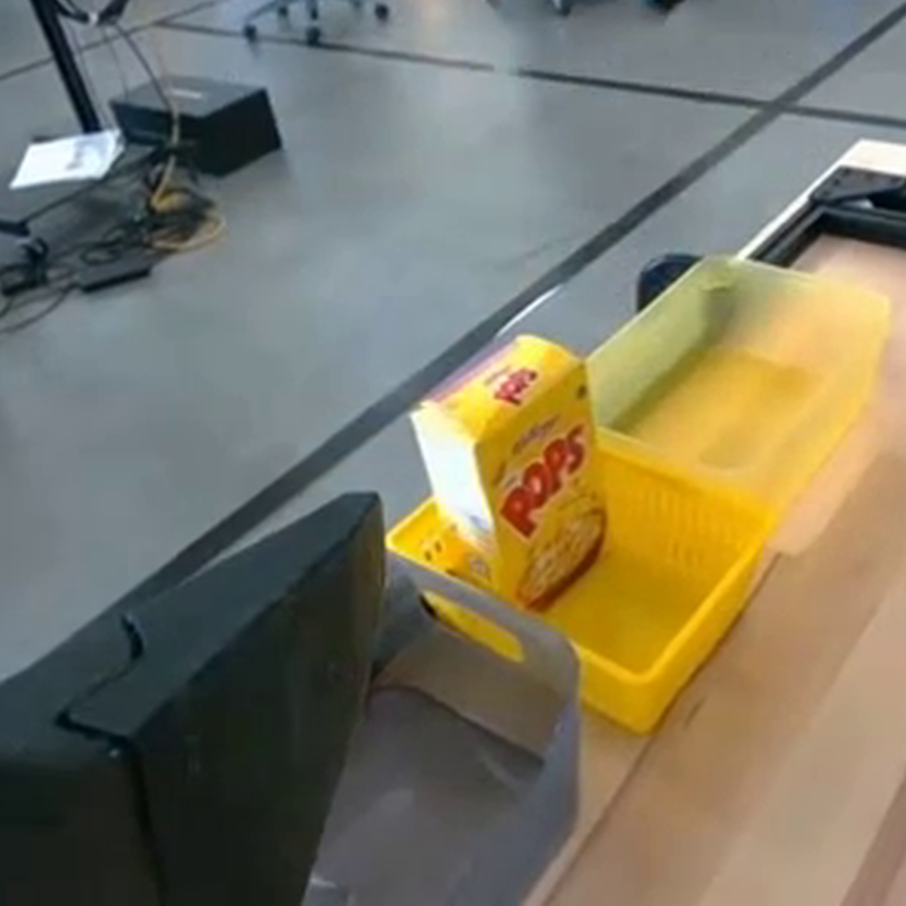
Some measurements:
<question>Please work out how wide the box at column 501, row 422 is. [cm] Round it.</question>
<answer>8 centimetres</answer>
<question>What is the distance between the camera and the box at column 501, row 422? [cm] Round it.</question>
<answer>42 centimetres</answer>
